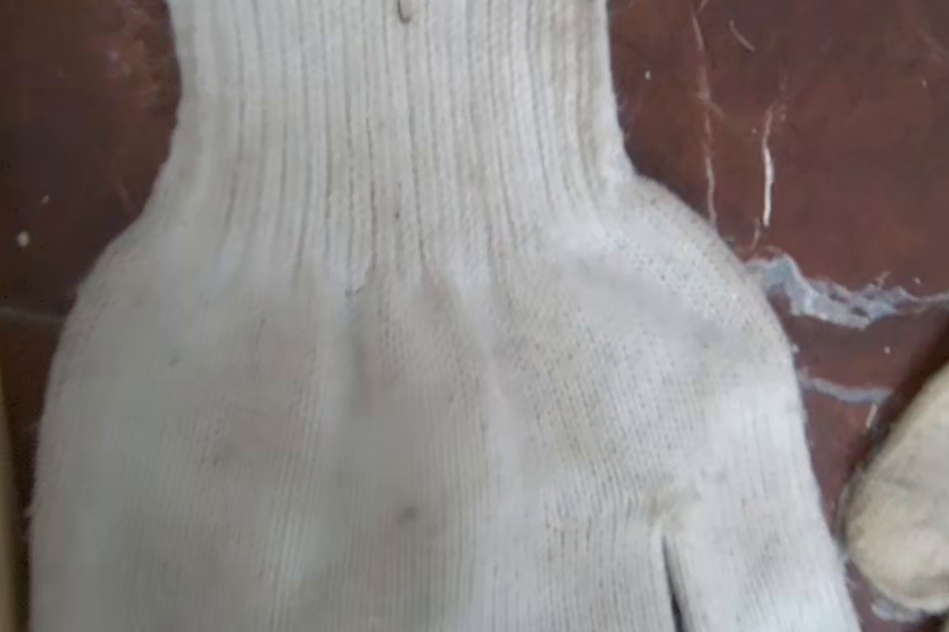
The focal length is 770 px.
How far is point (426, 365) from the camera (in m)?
0.12
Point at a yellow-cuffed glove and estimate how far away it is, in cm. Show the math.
Position in the image: (410, 384)
Opposite edges: (46, 402), (826, 526)
Span in the image = √((826 − 46)² + (526 − 402)²) = 790 px
Physical span ≈ 13.2 cm
Depth = focal length × physical span / span in the image = 770 × 13.2 / 790 = 12.9 cm
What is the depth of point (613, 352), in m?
0.13
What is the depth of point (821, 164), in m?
0.15
